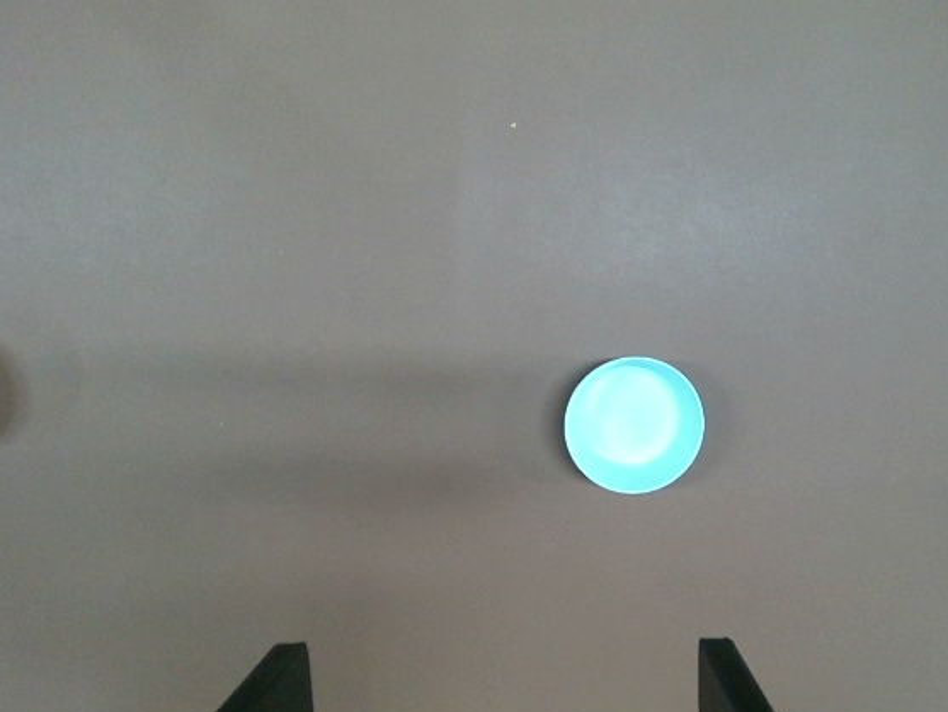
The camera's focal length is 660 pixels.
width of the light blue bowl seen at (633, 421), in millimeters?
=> From the image, the width of the light blue bowl seen at (633, 421) is estimated at 120 millimeters.
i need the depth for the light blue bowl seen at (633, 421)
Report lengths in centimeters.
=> From where the picture was taken, the light blue bowl seen at (633, 421) is about 59.4 centimeters away.
